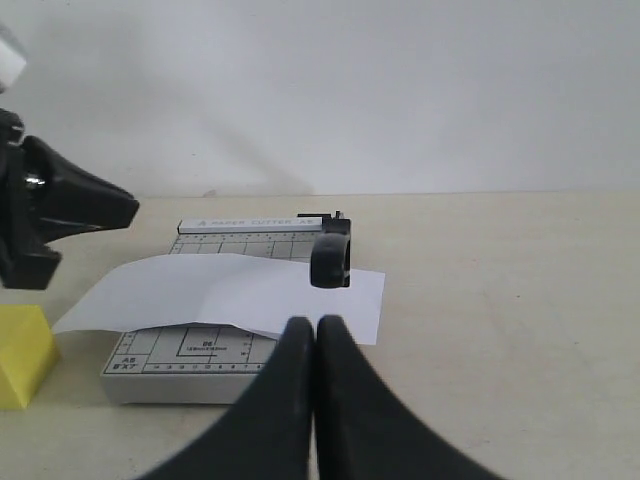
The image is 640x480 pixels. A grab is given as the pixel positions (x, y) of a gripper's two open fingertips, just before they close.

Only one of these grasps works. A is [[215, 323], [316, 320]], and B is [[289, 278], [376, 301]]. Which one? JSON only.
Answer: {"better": "B", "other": "finger_hits_object"}

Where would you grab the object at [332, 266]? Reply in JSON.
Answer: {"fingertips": [[295, 286], [366, 286]]}

